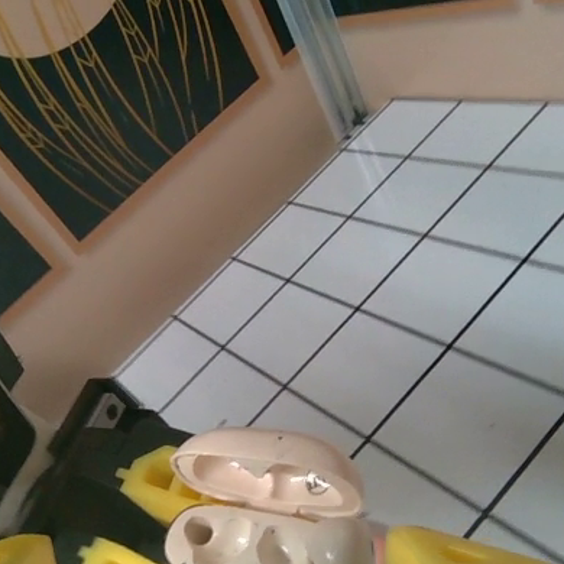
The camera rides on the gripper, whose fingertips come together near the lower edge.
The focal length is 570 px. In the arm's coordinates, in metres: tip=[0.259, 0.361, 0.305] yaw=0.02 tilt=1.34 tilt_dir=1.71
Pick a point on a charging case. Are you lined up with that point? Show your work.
Charging case: pixel (269, 553)
Where the gripper would land if lowered straight down: below the picture
Gap right in the picture ≈ -0.008 m
Gap up in the picture ≈ 0.026 m
Picture right, in the arm's axes = (cos(yaw), sin(yaw)) = (cos(0.02), sin(0.02)) = (1.000, 0.020)
Picture up, in the arm's axes = (-sin(yaw), cos(yaw)) = (-0.020, 1.000)
Move = gap right × picture right + gap up × picture up = -0.008 × (1.000, 0.020) + 0.026 × (-0.020, 1.000) = (-0.009, 0.026) m
Goal = tip + move = (0.259, 0.361) + (-0.009, 0.026) = (0.250, 0.387) m
Distance to move = √((-0.009)² + 0.026²) = 0.028 m
Lined up (within 0.02 m)? 0.028 ≥ 0.02, so no
